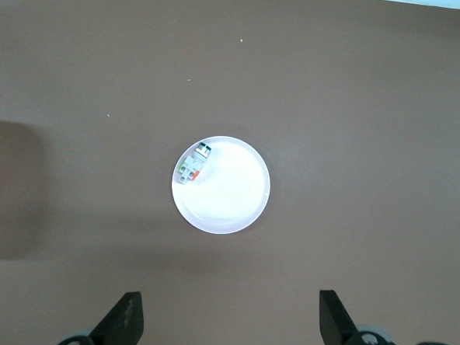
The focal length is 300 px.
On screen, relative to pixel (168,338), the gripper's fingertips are higher.
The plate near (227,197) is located 0.420 meters from the end effector's fingertips.
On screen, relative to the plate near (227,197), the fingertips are lower.
